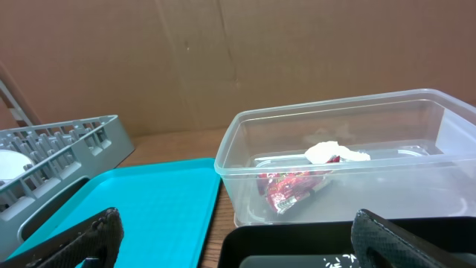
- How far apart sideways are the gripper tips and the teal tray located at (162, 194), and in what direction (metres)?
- Lining my fingers up with the teal tray located at (162, 194) takes a sideways move of 0.137 metres to the left.
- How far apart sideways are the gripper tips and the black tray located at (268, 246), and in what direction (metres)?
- Lining my fingers up with the black tray located at (268, 246) takes a sideways move of 0.038 metres to the right.
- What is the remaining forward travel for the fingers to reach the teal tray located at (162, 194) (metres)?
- Moving straight along its axis, the tool tip reaches the level of the teal tray located at (162, 194) after 0.283 metres.
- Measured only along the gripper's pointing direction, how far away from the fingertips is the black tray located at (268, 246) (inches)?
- The remaining forward travel before the fingers are even with the black tray located at (268, 246) is 5.2 inches.
